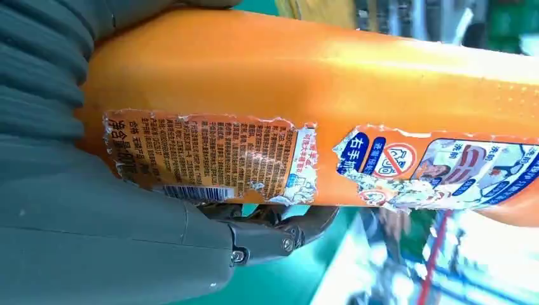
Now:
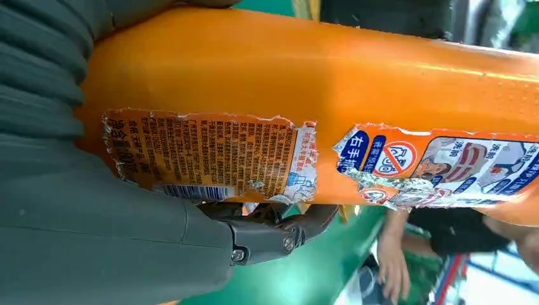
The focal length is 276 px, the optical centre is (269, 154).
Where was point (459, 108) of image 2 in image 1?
moved
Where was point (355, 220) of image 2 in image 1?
hidden
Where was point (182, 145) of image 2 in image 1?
moved
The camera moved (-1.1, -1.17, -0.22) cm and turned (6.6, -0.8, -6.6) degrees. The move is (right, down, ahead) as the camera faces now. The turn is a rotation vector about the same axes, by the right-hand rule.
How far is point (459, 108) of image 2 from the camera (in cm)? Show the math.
Same point in image 1: it moved, so can't triangulate
Depth by eye ≈ 10.6 cm
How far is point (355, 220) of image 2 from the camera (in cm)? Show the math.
Same point in image 1: hidden, so can't triangulate
Depth by eye ≈ 72.4 cm
